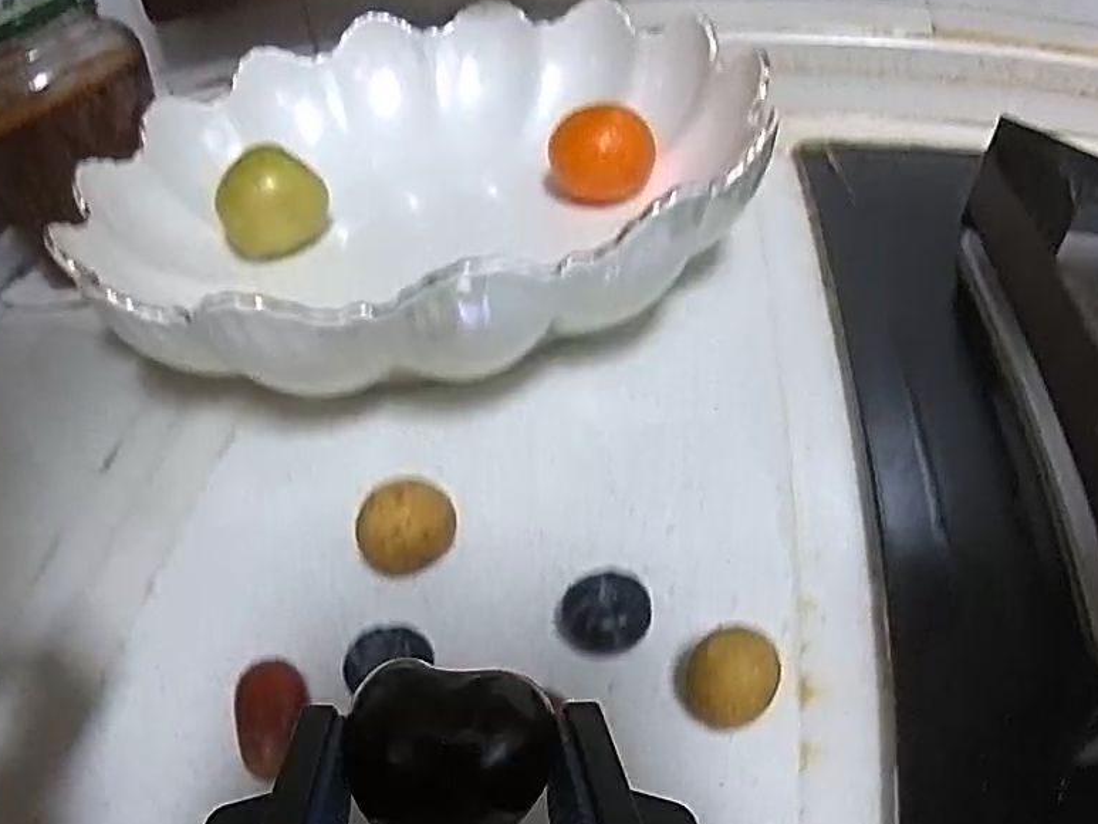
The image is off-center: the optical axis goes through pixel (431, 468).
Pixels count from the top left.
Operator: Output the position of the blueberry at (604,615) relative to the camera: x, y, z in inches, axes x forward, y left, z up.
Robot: (8.2, -1.5, -1.2)
